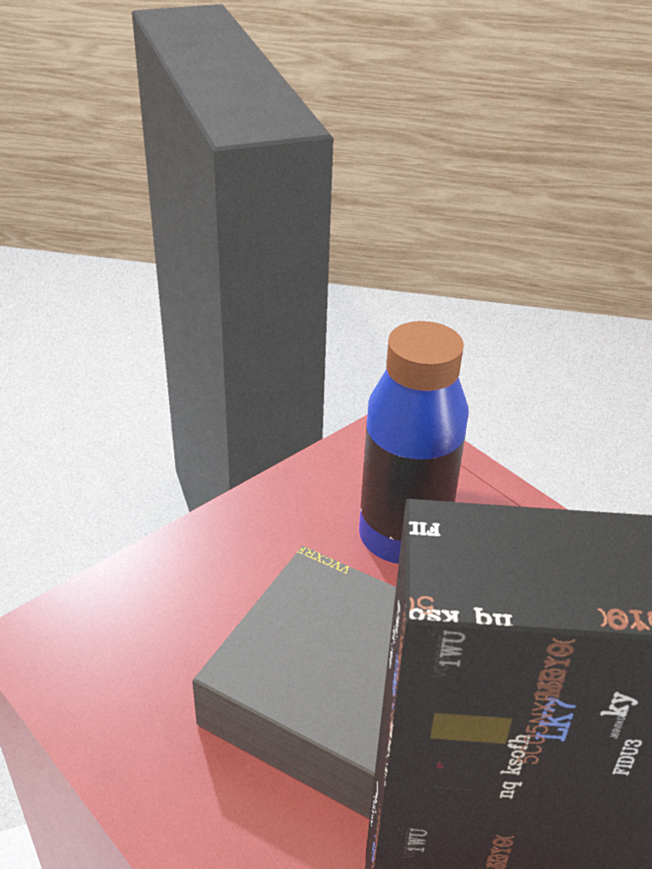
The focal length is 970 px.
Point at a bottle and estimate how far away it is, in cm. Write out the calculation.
Position in the image: (412, 431)
Edge pixels: (365, 438), (463, 446)
Size in pixels = √((463 - 365)² + (446 - 438)²) = 98 px
Physical size ≈ 4.1 cm
Distance from the camera = focal length × physical size / size in pixels = 970 × 4.1 / 98 = 40.6 cm
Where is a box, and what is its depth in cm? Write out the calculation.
Position in the image: (306, 677)
Edge pixels: (271, 764), (373, 577)
Size in pixels = √((373 - 271)² + (764 - 577)²) = 213 px
Physical size ≈ 8.2 cm
Distance from the camera = focal length × physical size / size in pixels = 970 × 8.2 / 213 = 37.3 cm
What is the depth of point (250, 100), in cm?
133.4
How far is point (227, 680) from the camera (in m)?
0.351
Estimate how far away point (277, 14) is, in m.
2.488
